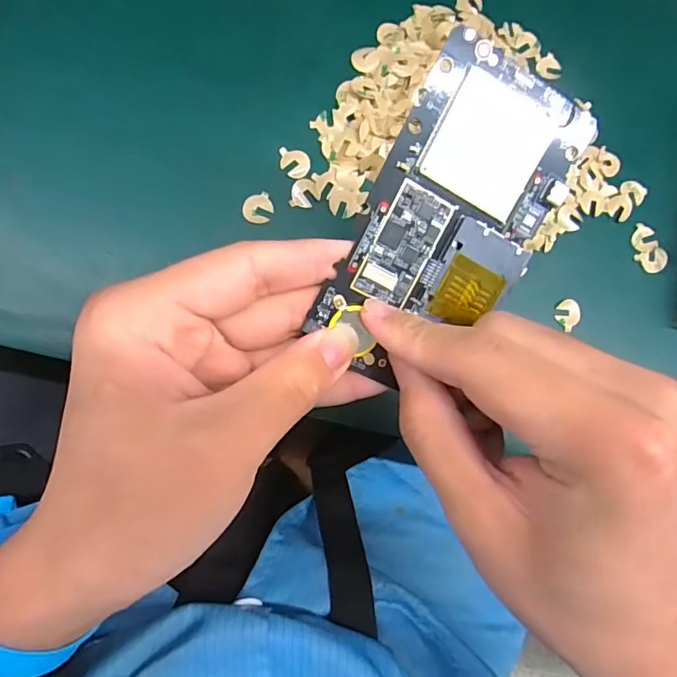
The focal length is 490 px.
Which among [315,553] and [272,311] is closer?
[272,311]

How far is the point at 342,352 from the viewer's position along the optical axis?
181mm

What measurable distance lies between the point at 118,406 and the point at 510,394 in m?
0.114

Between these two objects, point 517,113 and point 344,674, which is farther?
point 344,674

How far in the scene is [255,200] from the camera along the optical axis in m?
0.292

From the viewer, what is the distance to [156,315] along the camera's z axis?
152 mm

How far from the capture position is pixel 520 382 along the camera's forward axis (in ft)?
0.459

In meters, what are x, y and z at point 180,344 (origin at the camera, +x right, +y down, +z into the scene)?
(-0.052, 0.002, 0.161)

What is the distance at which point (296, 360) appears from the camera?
168 millimetres

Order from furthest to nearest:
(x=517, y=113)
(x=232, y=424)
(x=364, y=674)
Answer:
(x=364, y=674) > (x=517, y=113) > (x=232, y=424)

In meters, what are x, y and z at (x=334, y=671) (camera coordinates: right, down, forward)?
(-0.002, 0.195, 0.288)

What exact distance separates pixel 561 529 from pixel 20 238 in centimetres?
29.3

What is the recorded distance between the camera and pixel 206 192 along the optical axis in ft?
0.949

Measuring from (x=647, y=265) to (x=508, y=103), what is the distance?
0.682 ft

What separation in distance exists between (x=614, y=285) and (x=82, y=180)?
333 mm

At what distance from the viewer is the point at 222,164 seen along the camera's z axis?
0.958ft

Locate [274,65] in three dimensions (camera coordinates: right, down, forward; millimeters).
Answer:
(-39, -168, 302)

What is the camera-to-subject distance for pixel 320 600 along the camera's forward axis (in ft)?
1.137

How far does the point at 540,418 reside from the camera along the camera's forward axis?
0.136m

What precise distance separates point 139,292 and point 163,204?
0.489 ft

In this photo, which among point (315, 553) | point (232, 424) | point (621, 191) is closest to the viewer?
point (232, 424)

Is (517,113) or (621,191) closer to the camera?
(517,113)

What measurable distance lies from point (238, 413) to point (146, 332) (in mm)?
37
